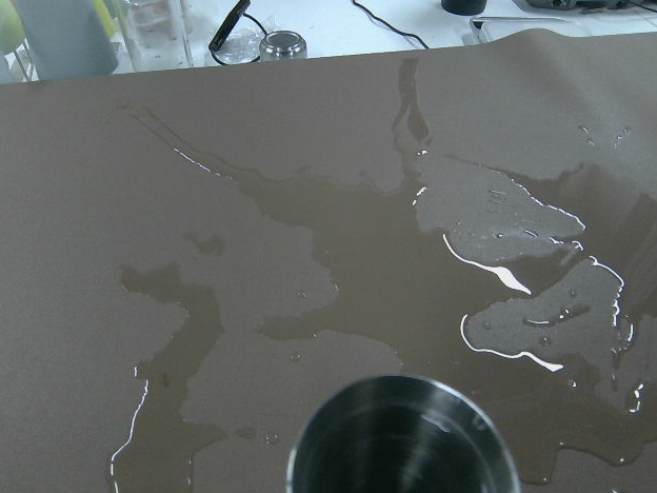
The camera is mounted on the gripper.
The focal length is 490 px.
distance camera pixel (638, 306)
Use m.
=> Approximately 0.270 metres
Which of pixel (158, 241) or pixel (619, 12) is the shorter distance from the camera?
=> Pixel (158, 241)
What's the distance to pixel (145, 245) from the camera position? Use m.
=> Approximately 0.298 metres
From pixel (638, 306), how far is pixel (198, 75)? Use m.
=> Approximately 0.376 metres
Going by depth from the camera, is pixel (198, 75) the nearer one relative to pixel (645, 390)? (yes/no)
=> No
